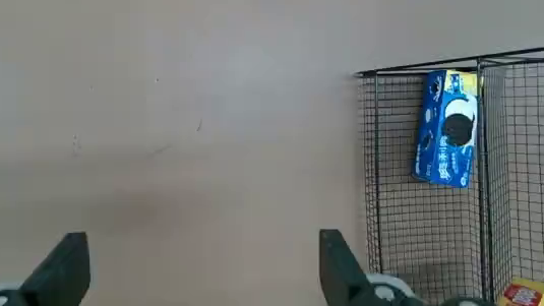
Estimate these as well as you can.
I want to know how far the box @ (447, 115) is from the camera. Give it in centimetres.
around 59.1 centimetres
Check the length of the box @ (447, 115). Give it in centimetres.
around 17.1 centimetres
